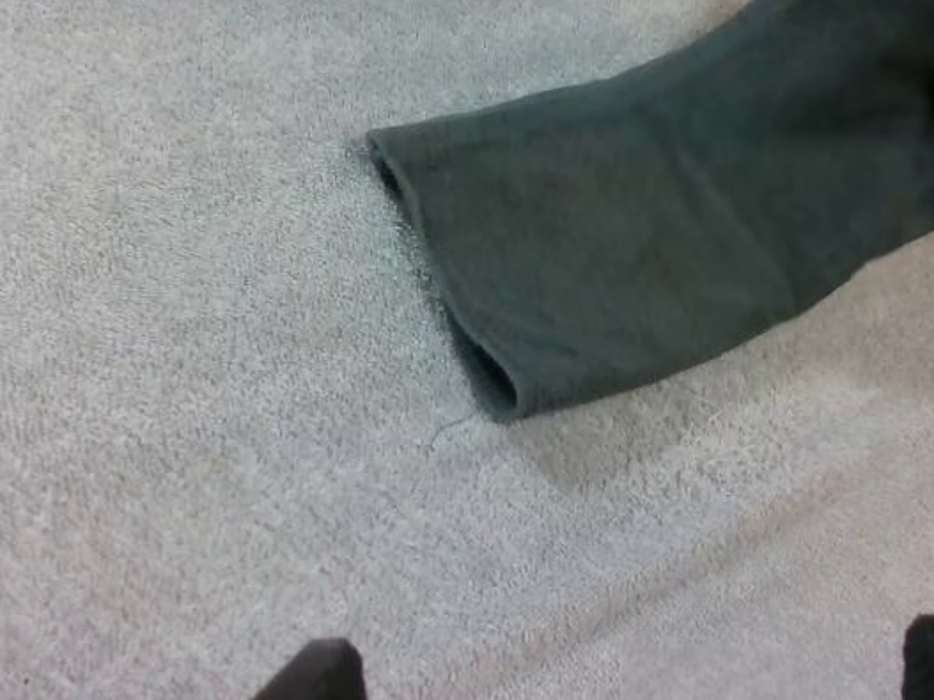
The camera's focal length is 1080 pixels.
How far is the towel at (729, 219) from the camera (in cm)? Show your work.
Actual span: about 12.3 cm
Edge pixels: (660, 59), (775, 322)
Span in the image = sqrt((775 - 660)^2 + (322 - 59)^2) = 287 px
Depth = focal length * actual span / span in the image = 1080 * 12.3 / 287 = 46.3 cm
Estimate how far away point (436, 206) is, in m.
0.378
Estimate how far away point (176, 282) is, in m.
0.319
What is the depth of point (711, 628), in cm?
38.1
